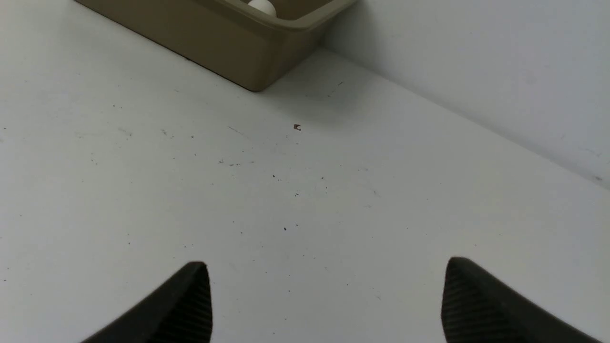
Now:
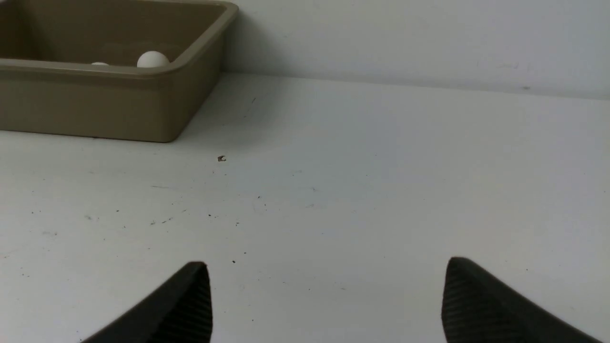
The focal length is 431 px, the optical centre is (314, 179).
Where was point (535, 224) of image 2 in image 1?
[573, 311]
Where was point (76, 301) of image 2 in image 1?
[134, 205]
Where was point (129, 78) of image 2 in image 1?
[251, 18]
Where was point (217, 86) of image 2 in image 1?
[309, 57]
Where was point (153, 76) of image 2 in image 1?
[273, 27]
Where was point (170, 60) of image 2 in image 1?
[279, 15]
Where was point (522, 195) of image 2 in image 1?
[568, 278]
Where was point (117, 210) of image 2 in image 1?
[191, 136]
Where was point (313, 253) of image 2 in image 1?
[359, 252]
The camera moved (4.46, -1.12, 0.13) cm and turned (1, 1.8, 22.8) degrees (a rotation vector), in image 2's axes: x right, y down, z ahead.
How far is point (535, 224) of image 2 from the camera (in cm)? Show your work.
Match in image 1: (573, 311)
Lens distortion: small
With the camera's turn undone = (573, 311) rotated by (-1, -1.8, -22.8) degrees = (588, 210)
Parallax in x = 588 - 535 = 53 px
Pixels from centre = 588 - 314 = 274 px
Depth = (focal length * move right - pixels from centre * move ahead) / parallax = (431 * 4.46 - 274 * 0.13) / 53 = (1922.26 - 35.62) / 53 = 1886.64 / 53 = 35.6 cm
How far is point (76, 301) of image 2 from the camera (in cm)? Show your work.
Match in image 1: (134, 205)
Lens distortion: small
With the camera's turn undone = (134, 205) rotated by (-1, -1.8, -22.8) degrees = (144, 284)
Parallax in x = 144 - 76 = 68 px
Pixels from centre = 144 - 314 = -170 px
Depth = (focal length * move right - pixels from centre * move ahead) / parallax = (431 * 4.46 - (-170) * 0.13) / 68 = (1922.26 - (-22.1)) / 68 = 1944.36 / 68 = 28.6 cm
